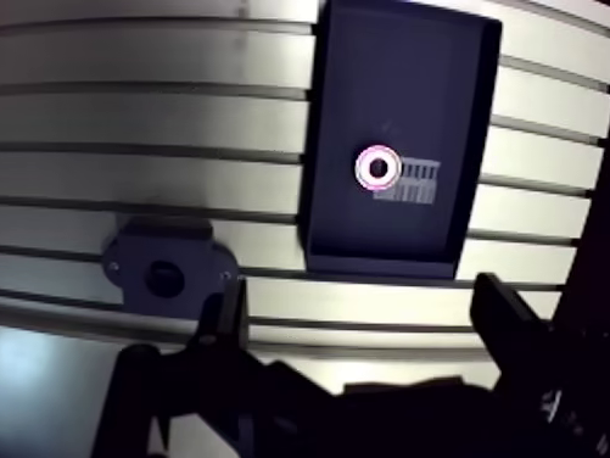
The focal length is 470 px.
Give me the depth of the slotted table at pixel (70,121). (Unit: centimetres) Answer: 33.2
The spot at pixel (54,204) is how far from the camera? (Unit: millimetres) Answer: 364
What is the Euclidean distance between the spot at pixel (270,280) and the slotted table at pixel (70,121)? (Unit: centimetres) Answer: 21.5
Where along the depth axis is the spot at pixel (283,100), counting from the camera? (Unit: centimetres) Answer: 33.8
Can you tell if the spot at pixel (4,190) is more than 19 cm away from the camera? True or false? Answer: True
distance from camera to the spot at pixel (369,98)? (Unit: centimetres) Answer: 33.4
